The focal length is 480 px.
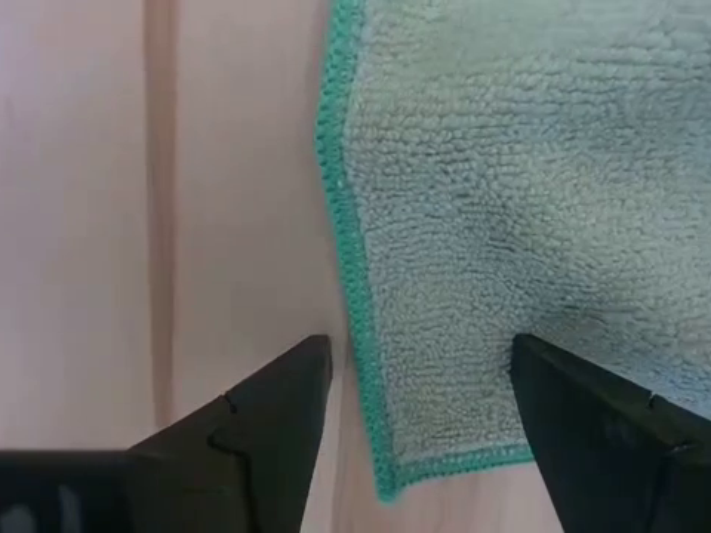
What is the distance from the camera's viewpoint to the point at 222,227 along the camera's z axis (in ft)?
0.303

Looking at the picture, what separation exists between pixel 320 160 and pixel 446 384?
0.180ft

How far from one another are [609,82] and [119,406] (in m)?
0.117

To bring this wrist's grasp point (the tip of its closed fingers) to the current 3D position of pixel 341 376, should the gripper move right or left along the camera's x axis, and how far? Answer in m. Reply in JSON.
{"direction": "left", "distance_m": 0.019}

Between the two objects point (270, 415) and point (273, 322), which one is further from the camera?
point (273, 322)

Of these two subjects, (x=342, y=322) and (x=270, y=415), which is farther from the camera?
(x=342, y=322)

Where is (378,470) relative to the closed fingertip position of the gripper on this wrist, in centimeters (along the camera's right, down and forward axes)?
(-1.0, 2.7, 0.1)

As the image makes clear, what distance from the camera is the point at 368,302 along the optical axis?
9.9 cm

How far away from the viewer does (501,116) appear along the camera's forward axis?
0.290 ft

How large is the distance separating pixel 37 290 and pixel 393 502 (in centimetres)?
9.0

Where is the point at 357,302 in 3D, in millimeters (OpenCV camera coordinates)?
(1, 8, 99)

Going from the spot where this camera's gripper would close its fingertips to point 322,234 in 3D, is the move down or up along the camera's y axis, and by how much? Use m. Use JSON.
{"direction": "up", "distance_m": 0.026}

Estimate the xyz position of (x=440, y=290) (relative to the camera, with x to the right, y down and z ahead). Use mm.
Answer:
(18, 5, 99)

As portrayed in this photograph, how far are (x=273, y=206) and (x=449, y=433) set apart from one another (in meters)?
0.064

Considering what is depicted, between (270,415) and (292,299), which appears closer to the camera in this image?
(270,415)

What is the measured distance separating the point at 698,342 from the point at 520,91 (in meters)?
0.066

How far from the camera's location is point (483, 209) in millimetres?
93

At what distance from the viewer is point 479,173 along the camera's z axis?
3.58 inches

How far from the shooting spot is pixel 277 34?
83 millimetres

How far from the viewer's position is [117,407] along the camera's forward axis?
0.102 m

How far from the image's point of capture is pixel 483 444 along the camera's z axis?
0.352 ft

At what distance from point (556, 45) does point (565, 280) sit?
0.148ft

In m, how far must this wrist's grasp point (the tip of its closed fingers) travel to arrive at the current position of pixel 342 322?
0.021

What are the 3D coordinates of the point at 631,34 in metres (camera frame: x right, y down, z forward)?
(0.050, -0.042, 0.084)

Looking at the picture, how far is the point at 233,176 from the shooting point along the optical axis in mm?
90
